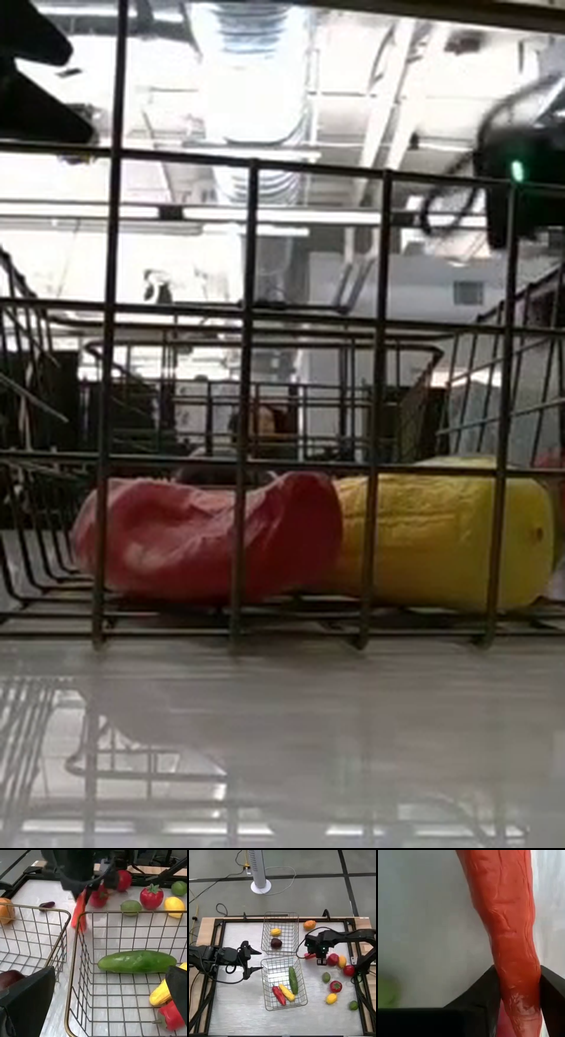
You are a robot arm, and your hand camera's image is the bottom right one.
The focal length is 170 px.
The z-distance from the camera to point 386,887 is 15 cm.
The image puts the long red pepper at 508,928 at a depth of 8 cm.
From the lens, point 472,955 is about 16 cm away.
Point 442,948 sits 16 cm from the camera.
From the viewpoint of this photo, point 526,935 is 8 cm away.
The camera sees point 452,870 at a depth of 14 cm.
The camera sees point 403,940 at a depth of 16 cm.
